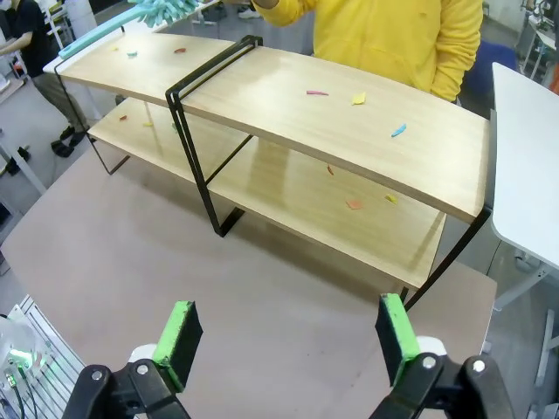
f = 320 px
In this image, the depth of the surface at 224,103 is roughly 38.7 cm.
The segment joining the surface at 224,103 and the surface at 143,65 has a length of 23.3 cm.
The depth at the surface at 534,220 is 63.7 cm.
The estimated distance from the surface at 299,344 to the surface at 141,254 is 39.2 cm.
The distance between the lens and the surface at 299,344 is 53.6 cm.
From the viewpoint of this photo, the surface at 141,254 is 65.5 cm away.
The direct distance between the surface at 192,298 and the surface at 534,220 works out to 85.4 cm.
